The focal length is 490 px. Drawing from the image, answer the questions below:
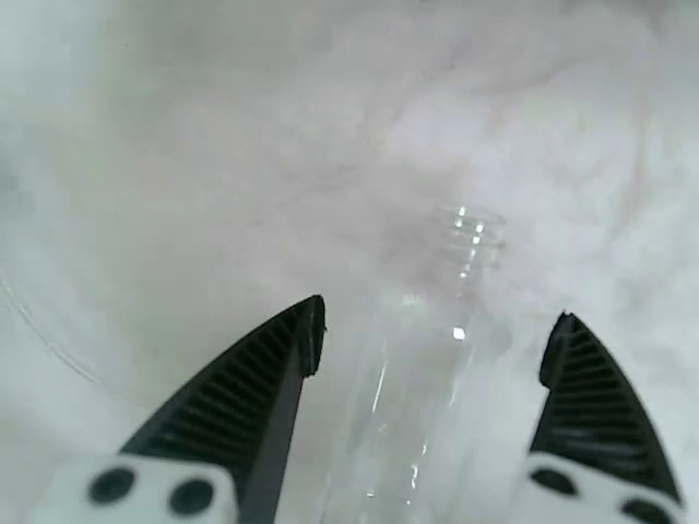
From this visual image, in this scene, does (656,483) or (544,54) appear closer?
(656,483)

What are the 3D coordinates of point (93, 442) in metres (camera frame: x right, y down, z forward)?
(-0.098, 0.066, 0.182)

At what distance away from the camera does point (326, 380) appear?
15.8 cm

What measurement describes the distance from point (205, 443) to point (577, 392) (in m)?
0.07

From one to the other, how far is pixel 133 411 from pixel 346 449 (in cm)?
7.7

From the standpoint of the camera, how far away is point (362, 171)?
0.14 metres

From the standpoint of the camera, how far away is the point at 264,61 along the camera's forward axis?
13.5 centimetres

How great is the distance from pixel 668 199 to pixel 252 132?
4.46 inches

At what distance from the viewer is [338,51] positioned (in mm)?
131

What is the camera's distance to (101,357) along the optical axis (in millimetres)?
171

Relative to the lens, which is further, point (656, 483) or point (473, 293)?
point (473, 293)

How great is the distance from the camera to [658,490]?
7.5cm

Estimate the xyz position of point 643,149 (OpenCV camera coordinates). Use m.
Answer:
(0.073, -0.029, 0.126)

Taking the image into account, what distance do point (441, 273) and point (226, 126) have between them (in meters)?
0.07

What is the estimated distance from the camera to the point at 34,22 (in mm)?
144

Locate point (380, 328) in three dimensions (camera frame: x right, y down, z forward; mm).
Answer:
(7, 20, 150)

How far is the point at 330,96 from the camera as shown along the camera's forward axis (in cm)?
13.4

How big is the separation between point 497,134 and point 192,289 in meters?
0.10

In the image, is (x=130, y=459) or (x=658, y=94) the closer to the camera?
(x=130, y=459)

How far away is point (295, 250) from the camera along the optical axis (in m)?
0.15
